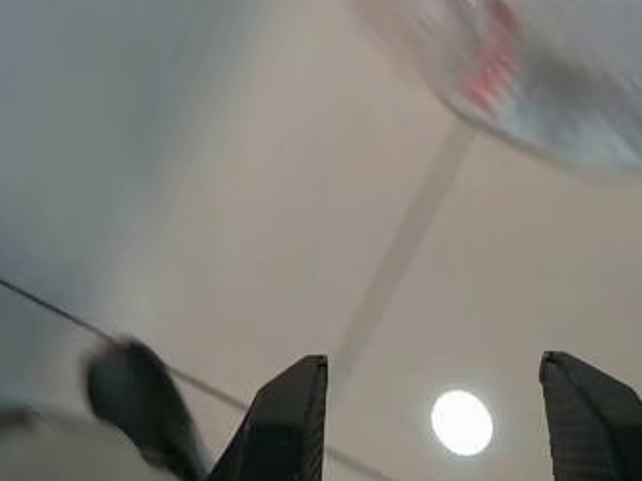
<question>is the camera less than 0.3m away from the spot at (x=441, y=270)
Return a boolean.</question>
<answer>False</answer>
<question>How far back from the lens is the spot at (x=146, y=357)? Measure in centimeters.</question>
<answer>61cm or so.</answer>
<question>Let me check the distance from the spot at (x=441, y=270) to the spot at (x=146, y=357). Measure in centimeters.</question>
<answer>They're about 24cm apart.</answer>
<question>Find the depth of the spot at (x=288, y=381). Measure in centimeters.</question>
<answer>Estimated at 10cm.</answer>
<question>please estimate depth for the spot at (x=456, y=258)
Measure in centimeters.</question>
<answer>Roughly 64cm.</answer>
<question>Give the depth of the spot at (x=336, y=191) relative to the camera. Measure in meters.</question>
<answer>I'd estimate 0.64m.</answer>
